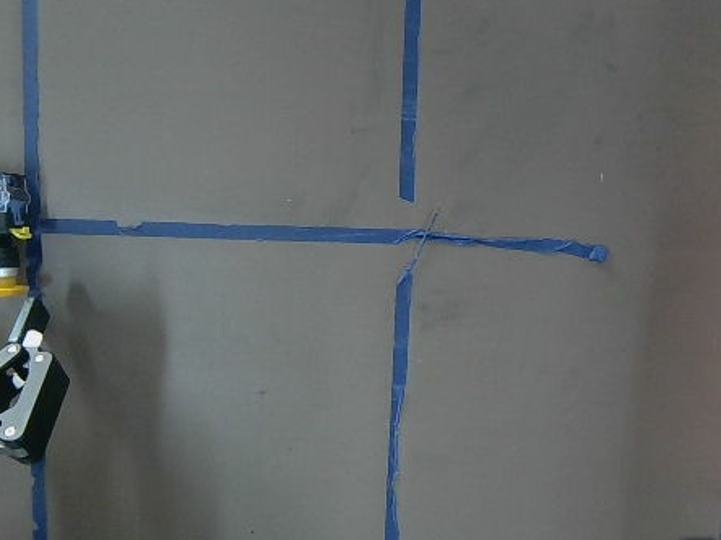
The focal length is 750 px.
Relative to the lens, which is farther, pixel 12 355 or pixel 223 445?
pixel 223 445

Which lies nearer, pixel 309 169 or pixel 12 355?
pixel 12 355

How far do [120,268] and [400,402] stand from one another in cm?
20.4

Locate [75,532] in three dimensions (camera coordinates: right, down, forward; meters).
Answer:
(-0.195, 0.180, 0.518)

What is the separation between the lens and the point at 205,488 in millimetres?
513

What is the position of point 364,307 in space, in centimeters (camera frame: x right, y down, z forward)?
(0.3, 2.5, 49.9)

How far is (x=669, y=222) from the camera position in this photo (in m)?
0.491

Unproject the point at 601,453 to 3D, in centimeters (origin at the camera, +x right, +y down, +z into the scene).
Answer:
(16.5, 12.6, 50.8)

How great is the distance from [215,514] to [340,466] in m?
0.092

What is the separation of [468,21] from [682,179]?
0.566 ft

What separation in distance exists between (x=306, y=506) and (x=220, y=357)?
4.67 inches

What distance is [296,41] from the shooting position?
0.481 metres

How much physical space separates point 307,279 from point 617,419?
9.07 inches

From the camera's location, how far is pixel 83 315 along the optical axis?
19.77 inches

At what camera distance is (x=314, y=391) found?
50.5 cm

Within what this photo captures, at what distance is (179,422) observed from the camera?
509mm

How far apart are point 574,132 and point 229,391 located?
0.283m

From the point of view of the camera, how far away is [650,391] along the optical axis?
1.650ft

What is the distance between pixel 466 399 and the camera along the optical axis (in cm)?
50.5

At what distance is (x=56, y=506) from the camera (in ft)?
1.693
